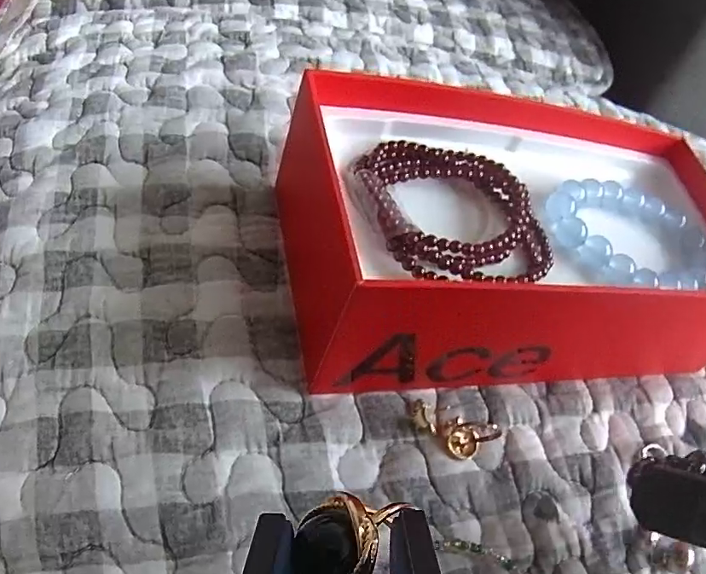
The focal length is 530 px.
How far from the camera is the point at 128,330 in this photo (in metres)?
0.190

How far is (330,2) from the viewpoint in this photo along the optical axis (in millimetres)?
391

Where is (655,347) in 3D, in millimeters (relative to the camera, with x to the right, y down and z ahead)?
(116, 21, 220)

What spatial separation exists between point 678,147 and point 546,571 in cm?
19.8

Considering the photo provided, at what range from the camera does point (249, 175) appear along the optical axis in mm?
249

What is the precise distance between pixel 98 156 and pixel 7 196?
0.132ft

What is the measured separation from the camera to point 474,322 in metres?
0.179

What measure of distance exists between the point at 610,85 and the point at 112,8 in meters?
0.378

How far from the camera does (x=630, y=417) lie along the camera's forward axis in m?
0.225

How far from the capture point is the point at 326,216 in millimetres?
179

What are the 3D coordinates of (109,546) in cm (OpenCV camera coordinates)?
(-6.5, 6.8, 14.8)

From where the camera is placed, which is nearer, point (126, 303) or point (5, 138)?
point (126, 303)

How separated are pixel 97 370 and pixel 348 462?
82 mm

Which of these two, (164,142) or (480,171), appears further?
(164,142)

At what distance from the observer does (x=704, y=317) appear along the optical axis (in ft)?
0.677

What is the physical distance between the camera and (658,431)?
0.735ft

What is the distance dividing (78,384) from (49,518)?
0.142 feet

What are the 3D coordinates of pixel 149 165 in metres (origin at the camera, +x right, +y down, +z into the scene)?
(-0.080, -0.049, 0.238)

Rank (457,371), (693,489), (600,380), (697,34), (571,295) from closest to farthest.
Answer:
(693,489) → (571,295) → (457,371) → (600,380) → (697,34)

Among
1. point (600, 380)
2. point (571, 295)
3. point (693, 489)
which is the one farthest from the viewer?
point (600, 380)

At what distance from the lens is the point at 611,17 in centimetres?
46.9

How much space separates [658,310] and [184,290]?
0.527ft

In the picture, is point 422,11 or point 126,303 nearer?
point 126,303
